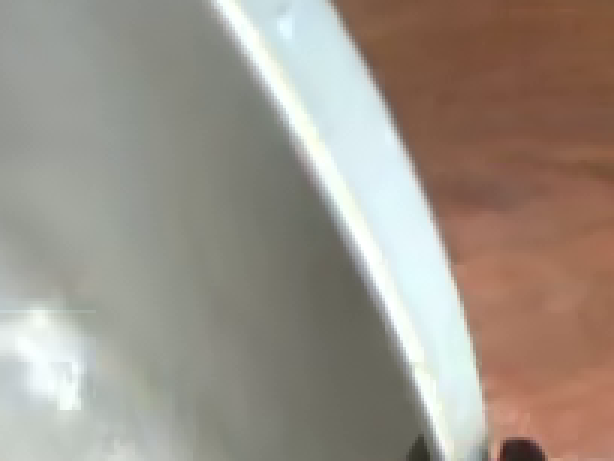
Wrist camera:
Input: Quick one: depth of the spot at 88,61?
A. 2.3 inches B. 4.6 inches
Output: B.
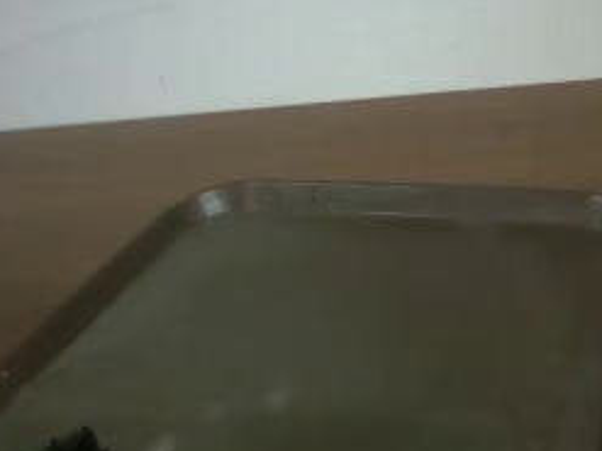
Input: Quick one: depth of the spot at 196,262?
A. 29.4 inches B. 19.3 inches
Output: B.
